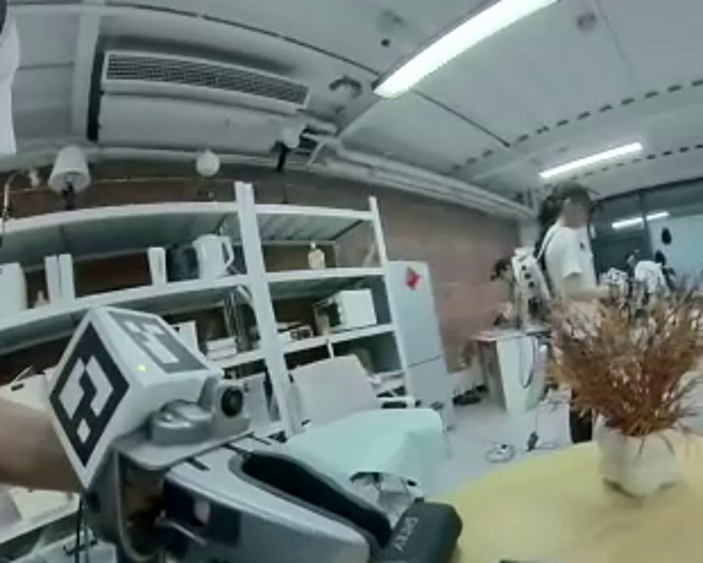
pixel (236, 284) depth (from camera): 1.98 m
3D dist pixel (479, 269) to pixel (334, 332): 2.71 m
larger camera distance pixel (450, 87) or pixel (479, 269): Pixel (479, 269)
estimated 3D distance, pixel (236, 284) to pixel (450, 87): 2.22 m
